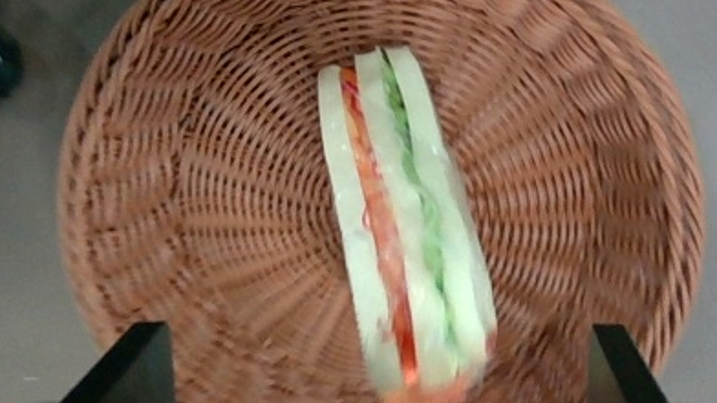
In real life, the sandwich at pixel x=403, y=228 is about 0.150 m long.
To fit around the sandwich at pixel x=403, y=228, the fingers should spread 0.053 m.
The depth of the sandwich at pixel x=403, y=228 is 0.276 m.
